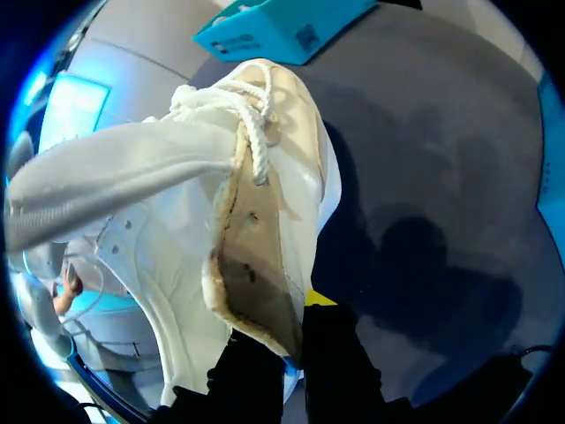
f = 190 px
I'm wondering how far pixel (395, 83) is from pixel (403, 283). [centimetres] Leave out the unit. 24.2
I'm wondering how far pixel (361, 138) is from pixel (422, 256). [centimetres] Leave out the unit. 14.4
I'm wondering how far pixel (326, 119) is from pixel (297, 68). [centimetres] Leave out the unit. 14.2
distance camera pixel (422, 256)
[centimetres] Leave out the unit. 14.9
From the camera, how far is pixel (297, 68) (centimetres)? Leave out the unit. 24.7
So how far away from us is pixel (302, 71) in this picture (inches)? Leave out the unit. 9.5
